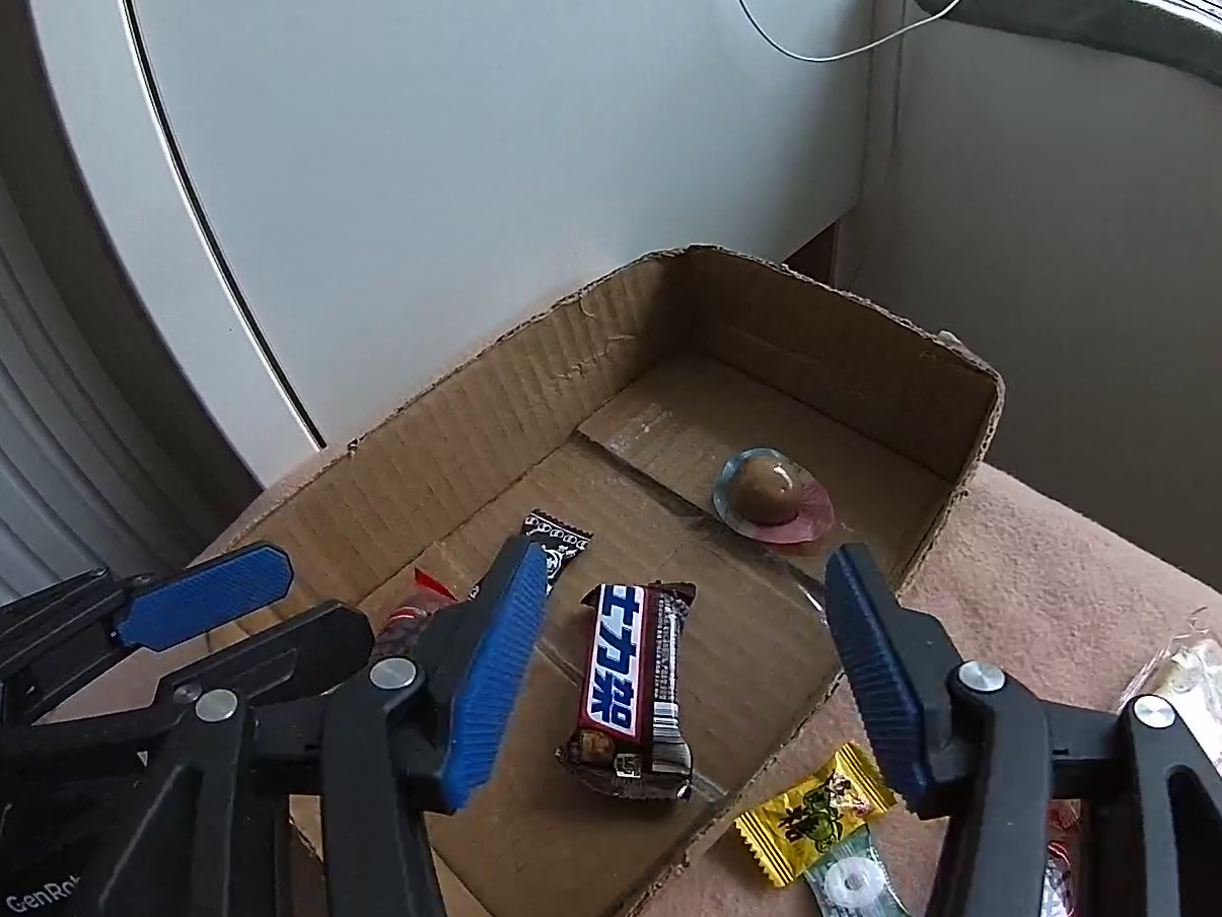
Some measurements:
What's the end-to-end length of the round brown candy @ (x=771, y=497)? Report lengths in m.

Estimated 0.049 m.

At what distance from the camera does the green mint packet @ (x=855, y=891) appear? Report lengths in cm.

Maybe 13.9 cm.

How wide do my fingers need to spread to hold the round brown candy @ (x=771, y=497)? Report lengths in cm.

About 3.4 cm.

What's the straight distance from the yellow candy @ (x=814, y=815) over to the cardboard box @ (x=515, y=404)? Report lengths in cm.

I'd say 19.3 cm.

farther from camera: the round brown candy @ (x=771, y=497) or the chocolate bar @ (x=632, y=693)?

The round brown candy is further.

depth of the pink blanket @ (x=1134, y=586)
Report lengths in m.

About 0.206 m.

